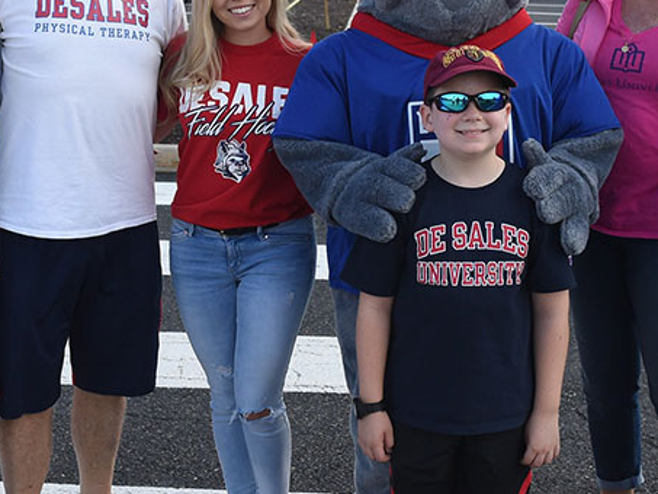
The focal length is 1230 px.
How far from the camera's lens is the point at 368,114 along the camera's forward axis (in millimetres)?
3163

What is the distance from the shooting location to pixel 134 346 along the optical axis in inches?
138

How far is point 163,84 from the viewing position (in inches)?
139

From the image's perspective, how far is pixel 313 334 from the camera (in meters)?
5.90

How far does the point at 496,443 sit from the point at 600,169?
2.51 ft

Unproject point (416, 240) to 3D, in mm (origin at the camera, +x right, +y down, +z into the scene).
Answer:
(204, -15, 2873)

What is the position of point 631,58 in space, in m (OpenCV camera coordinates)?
(0.82, -0.51, 3.34)

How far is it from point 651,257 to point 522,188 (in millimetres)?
657

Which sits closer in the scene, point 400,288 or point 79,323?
point 400,288

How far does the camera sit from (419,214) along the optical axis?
113 inches

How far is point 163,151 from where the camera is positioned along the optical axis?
30.4 feet

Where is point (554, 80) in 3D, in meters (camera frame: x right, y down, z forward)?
(0.59, -0.43, 3.19)

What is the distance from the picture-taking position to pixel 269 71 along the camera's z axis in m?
3.41

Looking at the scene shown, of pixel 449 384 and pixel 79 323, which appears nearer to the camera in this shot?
pixel 449 384

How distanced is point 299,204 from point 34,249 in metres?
0.74

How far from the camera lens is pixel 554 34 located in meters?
3.22

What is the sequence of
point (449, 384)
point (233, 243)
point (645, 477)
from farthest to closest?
point (645, 477), point (233, 243), point (449, 384)

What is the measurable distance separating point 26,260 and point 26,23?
63 centimetres

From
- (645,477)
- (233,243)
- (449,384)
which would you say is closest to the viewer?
(449,384)

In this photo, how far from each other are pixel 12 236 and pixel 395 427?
1174 millimetres

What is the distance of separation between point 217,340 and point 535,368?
98cm

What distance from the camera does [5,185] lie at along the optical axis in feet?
11.0

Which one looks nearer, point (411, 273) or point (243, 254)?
point (411, 273)
